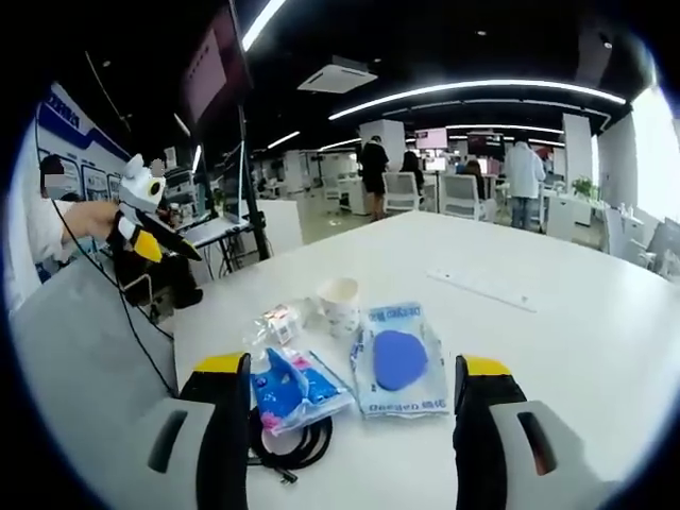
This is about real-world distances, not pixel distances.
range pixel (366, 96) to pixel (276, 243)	370 cm
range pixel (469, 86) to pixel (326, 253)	402 cm
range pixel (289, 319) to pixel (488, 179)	307 cm
